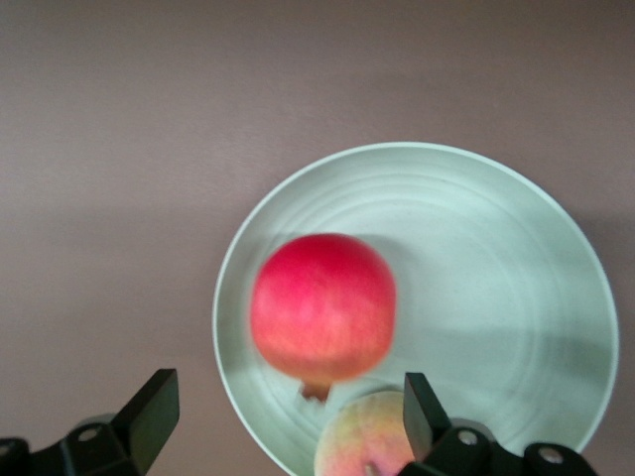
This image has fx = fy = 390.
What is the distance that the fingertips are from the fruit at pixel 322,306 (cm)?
I estimate 3.4 cm.
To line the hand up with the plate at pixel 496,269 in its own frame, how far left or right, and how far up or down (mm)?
Shift 117 mm to the right and 34 mm up.
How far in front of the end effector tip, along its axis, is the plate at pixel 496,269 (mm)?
67 mm forward.
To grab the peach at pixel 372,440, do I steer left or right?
For the peach at pixel 372,440, it's right.
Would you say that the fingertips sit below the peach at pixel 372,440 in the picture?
No.
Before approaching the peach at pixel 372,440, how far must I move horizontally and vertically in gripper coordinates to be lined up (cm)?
To center the peach at pixel 372,440 on the tool axis, the gripper moves 3.8 cm to the right and 4.8 cm down.
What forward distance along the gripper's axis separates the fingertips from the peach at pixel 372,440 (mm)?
Roughly 28 mm.
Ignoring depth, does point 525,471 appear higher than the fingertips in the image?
No.
